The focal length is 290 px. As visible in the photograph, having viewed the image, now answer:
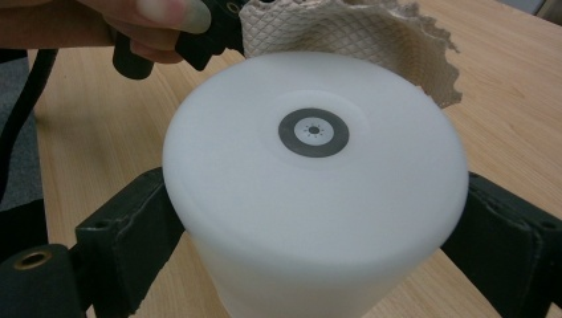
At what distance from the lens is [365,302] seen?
0.225 feet

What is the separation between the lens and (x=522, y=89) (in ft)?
0.95

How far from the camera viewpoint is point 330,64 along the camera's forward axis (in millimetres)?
87

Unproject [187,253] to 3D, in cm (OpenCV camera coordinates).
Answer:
(-5.8, 5.9, 17.9)

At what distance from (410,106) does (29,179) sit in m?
1.20

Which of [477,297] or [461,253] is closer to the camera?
[461,253]

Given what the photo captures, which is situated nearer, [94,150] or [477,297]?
[477,297]

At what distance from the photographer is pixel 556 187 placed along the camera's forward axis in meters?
0.21

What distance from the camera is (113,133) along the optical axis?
9.62 inches

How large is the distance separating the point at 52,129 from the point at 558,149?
16.88 inches

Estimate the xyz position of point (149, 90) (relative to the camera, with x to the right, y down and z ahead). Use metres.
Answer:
(-0.128, -0.066, 0.280)

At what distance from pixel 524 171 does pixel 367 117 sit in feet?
0.74

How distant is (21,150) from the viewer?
0.99 metres

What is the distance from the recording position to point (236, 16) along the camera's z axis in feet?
0.35

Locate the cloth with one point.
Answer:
(358, 33)

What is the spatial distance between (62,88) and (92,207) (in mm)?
156

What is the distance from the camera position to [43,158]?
0.23 meters

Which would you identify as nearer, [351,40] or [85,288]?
[85,288]
